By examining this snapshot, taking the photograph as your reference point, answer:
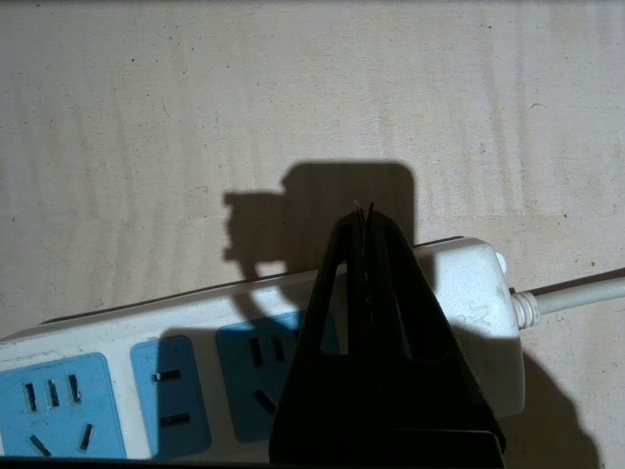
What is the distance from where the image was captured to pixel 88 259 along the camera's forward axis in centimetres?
16.4

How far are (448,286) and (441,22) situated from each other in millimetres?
94

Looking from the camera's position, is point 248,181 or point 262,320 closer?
point 262,320

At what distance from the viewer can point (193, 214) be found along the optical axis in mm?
160

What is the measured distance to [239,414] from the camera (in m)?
0.13

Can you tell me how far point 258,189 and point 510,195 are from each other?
0.300 feet

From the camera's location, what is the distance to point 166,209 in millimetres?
160

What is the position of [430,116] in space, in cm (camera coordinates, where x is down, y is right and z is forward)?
(-4.3, 4.2, 15.4)

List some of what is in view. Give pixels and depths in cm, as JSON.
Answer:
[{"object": "long white power strip", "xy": [105, 338], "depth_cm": 13.0}]

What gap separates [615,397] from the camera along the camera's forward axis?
159 millimetres

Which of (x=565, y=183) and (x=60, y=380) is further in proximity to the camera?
(x=565, y=183)

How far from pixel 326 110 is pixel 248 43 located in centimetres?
3.7

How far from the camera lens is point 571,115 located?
0.15 meters

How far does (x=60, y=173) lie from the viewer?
0.16 metres

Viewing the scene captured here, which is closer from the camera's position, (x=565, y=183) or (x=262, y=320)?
(x=262, y=320)

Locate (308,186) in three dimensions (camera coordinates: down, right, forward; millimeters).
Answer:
(-17, -2, 156)

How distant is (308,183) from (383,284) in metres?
0.07

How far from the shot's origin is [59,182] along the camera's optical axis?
6.41 inches
